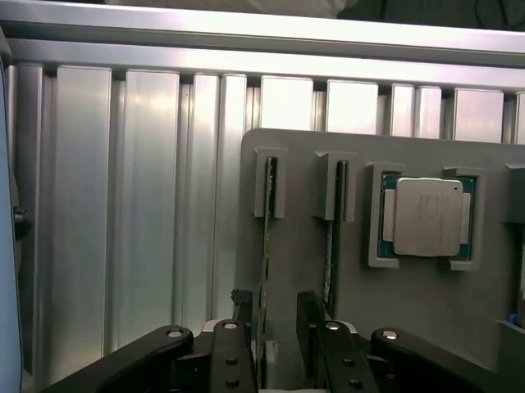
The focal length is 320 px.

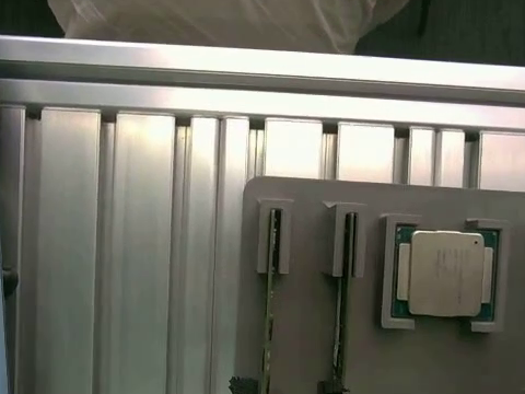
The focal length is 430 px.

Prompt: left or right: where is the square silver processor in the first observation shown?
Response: right

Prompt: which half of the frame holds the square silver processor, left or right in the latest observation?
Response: right

